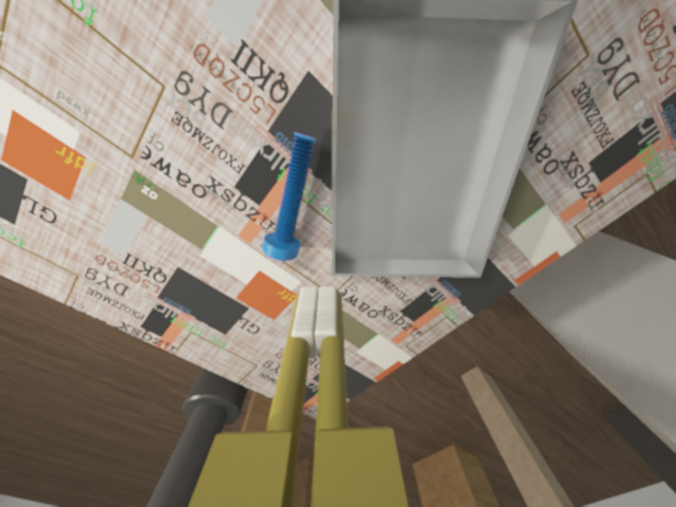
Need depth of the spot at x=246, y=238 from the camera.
From the viewpoint of this photo, the spot at x=246, y=238 is 10in away.
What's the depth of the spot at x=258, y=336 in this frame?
Measured from the camera, the spot at x=258, y=336 is 13in away.
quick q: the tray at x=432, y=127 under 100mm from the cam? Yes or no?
no
